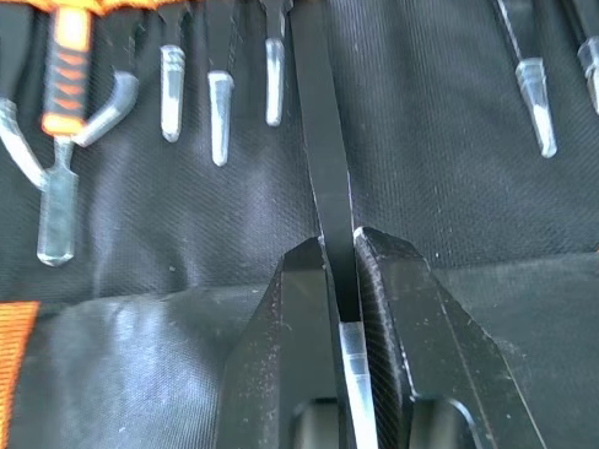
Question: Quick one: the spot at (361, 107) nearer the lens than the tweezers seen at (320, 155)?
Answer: no

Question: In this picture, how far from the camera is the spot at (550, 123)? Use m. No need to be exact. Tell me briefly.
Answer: The spot at (550, 123) has a depth from the camera of 0.12 meters.

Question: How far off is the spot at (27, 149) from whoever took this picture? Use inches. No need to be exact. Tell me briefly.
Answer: In camera coordinates, the spot at (27, 149) has a depth of 5 inches.

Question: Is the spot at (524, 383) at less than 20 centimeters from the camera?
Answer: yes

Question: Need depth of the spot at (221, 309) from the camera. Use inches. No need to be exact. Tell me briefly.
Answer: Looking through the camera, the spot at (221, 309) is about 4 inches away.

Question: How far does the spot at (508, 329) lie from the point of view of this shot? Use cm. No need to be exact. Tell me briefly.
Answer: The camera is separated from the spot at (508, 329) by 11 centimeters.

